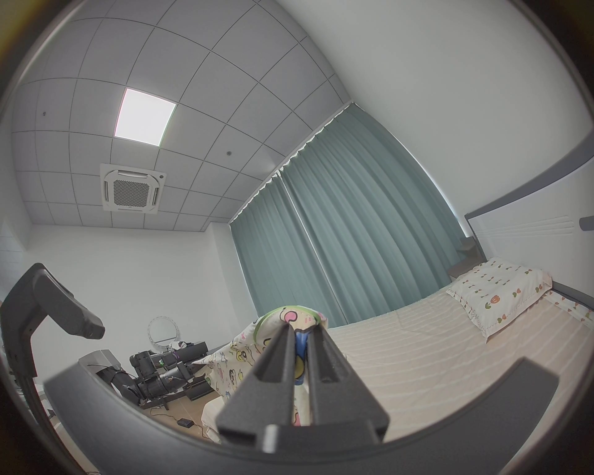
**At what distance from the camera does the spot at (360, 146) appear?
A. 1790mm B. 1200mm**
A. 1790mm

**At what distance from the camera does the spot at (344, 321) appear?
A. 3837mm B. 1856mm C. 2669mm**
B. 1856mm

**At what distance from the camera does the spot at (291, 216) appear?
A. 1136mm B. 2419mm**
B. 2419mm

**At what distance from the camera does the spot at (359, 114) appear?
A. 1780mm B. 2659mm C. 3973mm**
A. 1780mm

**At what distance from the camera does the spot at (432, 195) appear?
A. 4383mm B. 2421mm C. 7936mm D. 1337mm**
D. 1337mm

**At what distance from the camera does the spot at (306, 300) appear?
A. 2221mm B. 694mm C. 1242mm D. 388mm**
A. 2221mm

